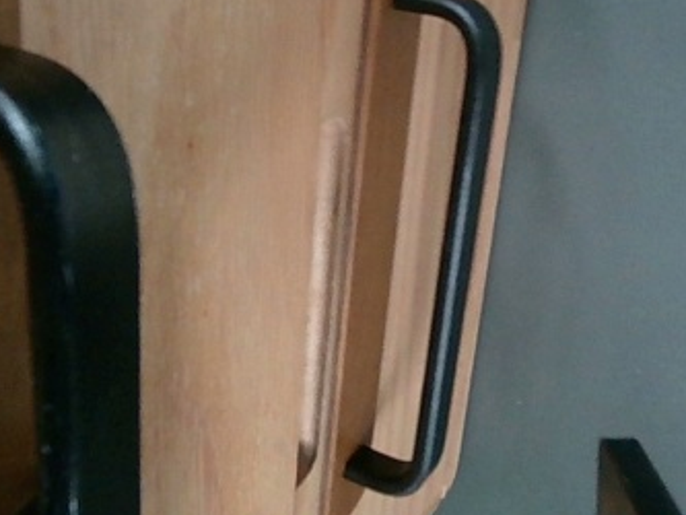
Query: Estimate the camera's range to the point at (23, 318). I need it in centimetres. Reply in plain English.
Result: From the lens, the point at (23, 318) is about 14.0 centimetres away.
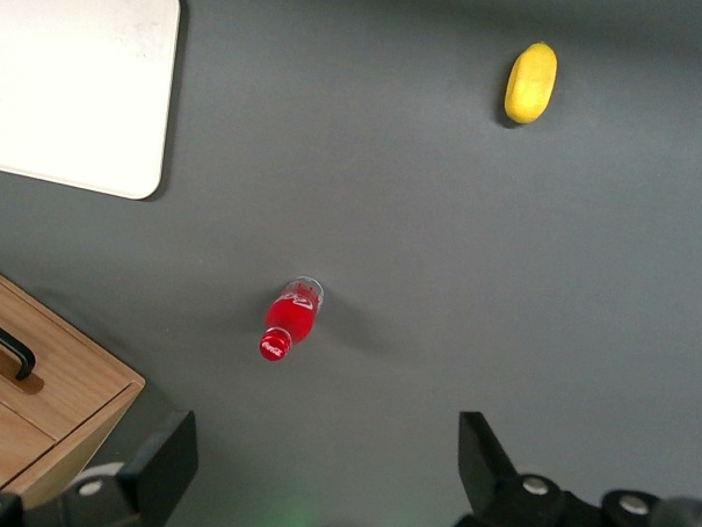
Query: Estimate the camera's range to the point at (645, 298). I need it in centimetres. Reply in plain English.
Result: From the lens, the point at (645, 298) is about 60.2 centimetres away.
